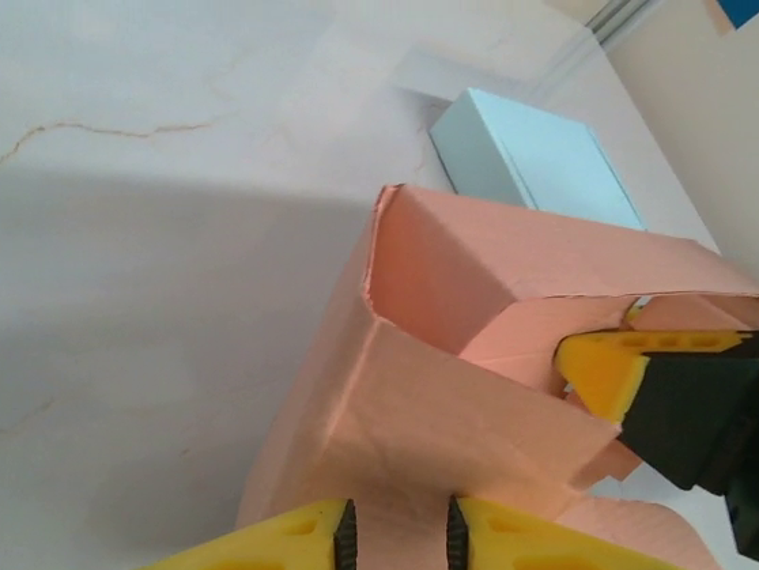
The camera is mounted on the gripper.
Input: Does the pale blue box near <512, 153> come before or after the image centre in a left-to-right scan?
Output: after
Input: Suppose the image is cut in two down the middle and only the left piece is saved. Is the pale blue box near <512, 153> in the saved piece?
Output: no
